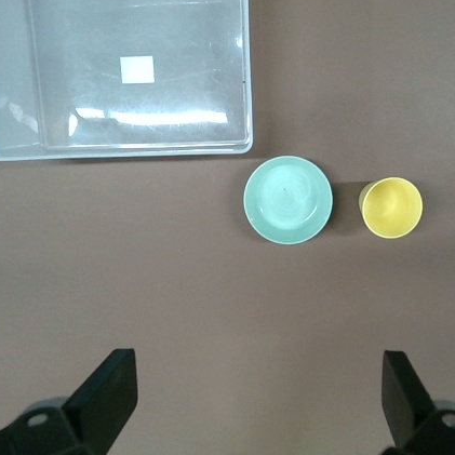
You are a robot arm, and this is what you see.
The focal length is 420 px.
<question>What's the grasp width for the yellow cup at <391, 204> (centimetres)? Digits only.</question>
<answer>8.1</answer>
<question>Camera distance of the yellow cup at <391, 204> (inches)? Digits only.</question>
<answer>22.5</answer>
